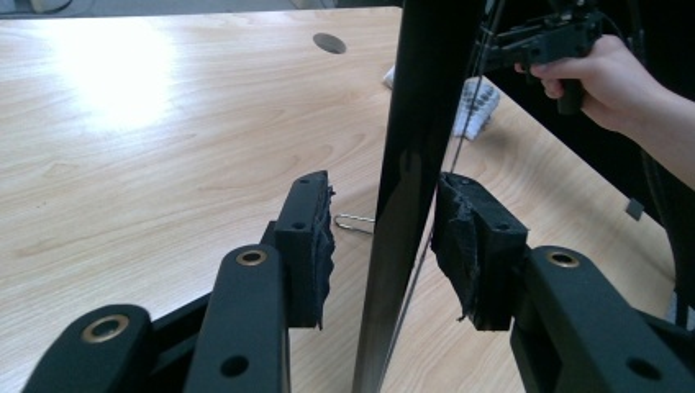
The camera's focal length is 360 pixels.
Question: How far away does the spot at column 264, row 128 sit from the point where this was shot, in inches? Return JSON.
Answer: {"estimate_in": 13.9}

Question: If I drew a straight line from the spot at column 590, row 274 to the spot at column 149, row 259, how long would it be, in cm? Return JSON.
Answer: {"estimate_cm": 25.2}

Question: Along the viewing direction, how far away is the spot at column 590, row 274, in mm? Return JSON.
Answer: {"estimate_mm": 69}

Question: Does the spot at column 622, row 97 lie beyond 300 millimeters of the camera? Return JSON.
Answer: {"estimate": true}

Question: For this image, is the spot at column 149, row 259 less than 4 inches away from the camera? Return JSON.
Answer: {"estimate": false}

